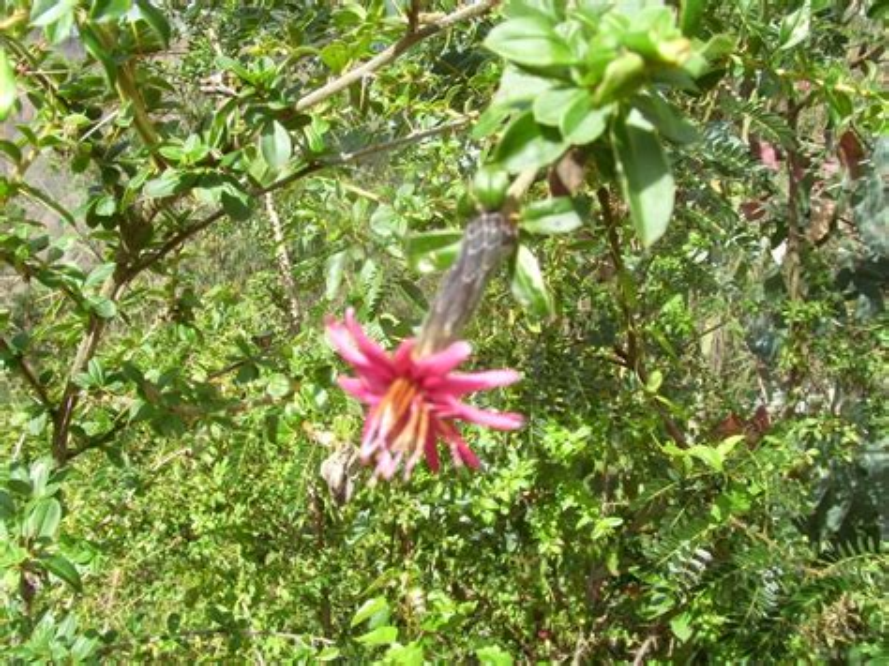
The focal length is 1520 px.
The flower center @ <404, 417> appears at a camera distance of 481mm.
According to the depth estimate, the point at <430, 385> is 469mm from the camera.
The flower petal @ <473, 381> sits 467mm from the camera.
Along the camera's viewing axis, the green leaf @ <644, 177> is 480mm out.
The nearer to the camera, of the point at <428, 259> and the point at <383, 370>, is the point at <383, 370>.
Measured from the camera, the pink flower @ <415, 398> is 475mm away.
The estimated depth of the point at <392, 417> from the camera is 475mm.
